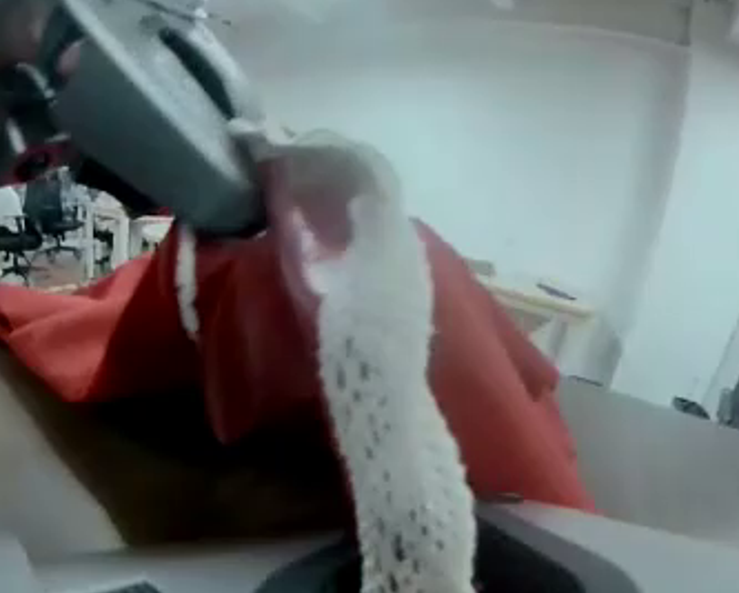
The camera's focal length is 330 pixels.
Of the surface at (715,220) and the surface at (469,58), the one nearer the lens is the surface at (715,220).
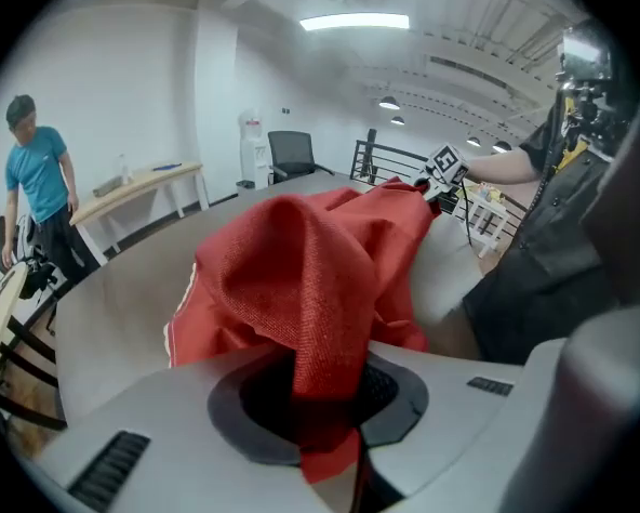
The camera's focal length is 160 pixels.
Of the surface at (283,170) and the surface at (249,115), the one nearer the lens is the surface at (283,170).
